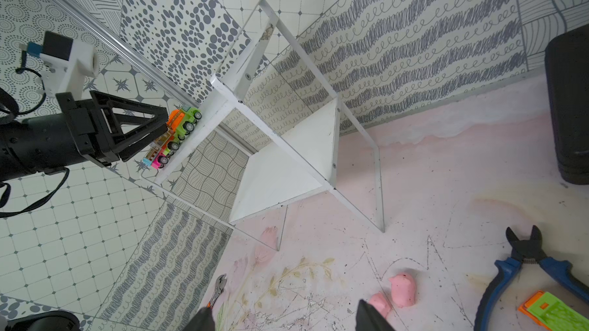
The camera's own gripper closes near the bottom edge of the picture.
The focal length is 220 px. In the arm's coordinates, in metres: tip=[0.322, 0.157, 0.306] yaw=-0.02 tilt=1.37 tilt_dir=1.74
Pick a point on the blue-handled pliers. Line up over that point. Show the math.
Blue-handled pliers: at (527, 252)
Spot straight below the gripper: below the image
Gap right in the image ≈ 0.126 m
Gap up in the image ≈ 0.107 m
Image right, in the arm's axes = (cos(yaw), sin(yaw)) = (cos(-0.02), sin(-0.02)) = (1.000, -0.020)
Image up, in the arm's axes = (-sin(yaw), cos(yaw)) = (0.020, 1.000)
Move = gap right × image right + gap up × image up = 0.126 × (1.000, -0.020) + 0.107 × (0.020, 1.000) = (0.128, 0.104) m
Target = tip + move = (0.322, 0.157) + (0.128, 0.104) = (0.450, 0.261) m
Length of the move = √(0.128² + 0.104²) = 0.165 m
Lined up before the move (within 0.02 m)? 0.165 ≥ 0.02, so no
